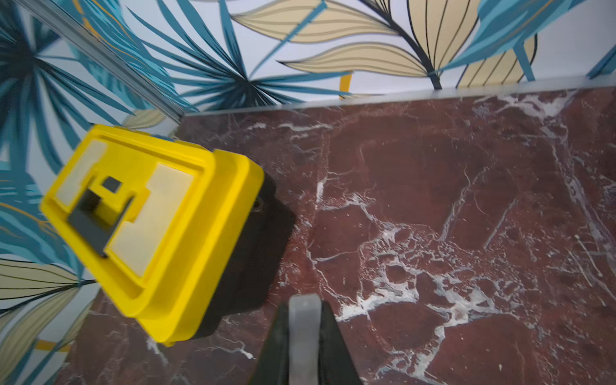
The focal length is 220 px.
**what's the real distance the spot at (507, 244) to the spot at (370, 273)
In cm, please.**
15.0 cm

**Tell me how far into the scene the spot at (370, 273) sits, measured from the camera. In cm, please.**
27.8 cm

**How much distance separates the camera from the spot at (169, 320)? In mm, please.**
182 mm

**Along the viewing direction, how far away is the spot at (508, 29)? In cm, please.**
26.3 cm

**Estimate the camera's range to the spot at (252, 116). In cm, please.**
49.0 cm

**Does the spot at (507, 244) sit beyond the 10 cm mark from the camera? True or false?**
true

